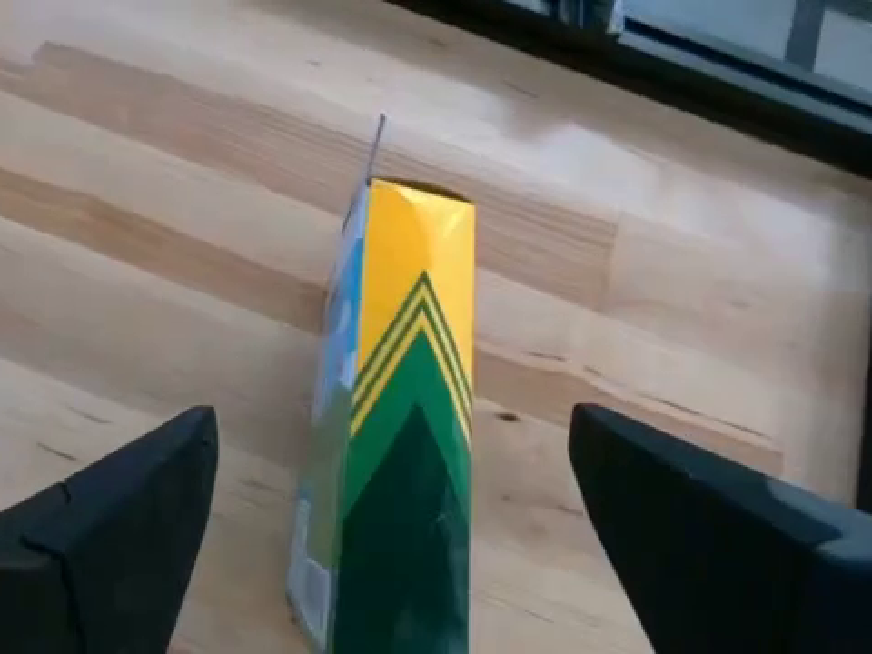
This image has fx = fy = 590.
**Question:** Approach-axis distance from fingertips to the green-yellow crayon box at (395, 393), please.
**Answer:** 7 millimeters

